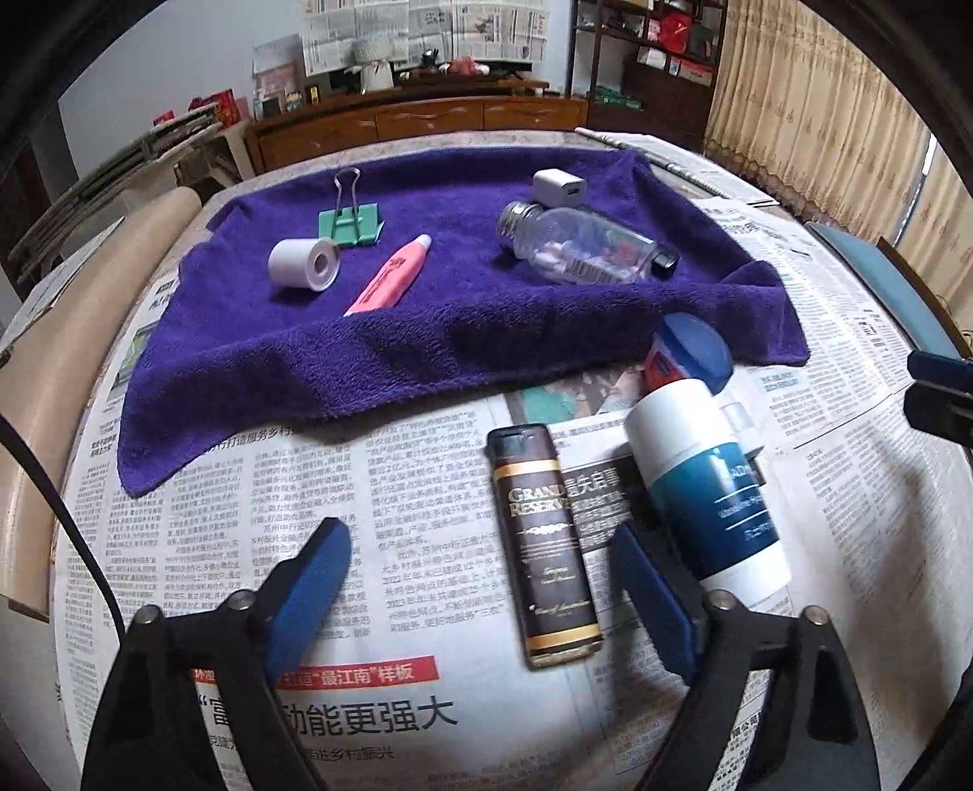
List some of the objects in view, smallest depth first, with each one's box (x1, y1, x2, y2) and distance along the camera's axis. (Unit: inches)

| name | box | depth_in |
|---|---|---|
| dark brown bottle | [486, 424, 603, 667] | 3.7 |
| white and blue bottle | [625, 379, 791, 607] | 3.8 |
| purple towel | [118, 147, 809, 496] | 4.5 |
| blue plastic container | [643, 313, 733, 395] | 4.7 |
| clear bottle | [497, 201, 678, 285] | 6.5 |
| white tape roll | [268, 237, 340, 291] | 6.7 |
| pink tube | [345, 234, 432, 316] | 6.7 |
| green binder clip | [319, 167, 384, 248] | 8.0 |
| white power adapter | [532, 169, 586, 208] | 8.6 |
| newspaper | [575, 127, 778, 206] | 14.4 |
| wooden cabinet | [260, 110, 379, 170] | 52.3 |
| wooden cabinet | [375, 99, 483, 141] | 55.5 |
| wooden cabinet | [483, 97, 586, 130] | 58.3 |

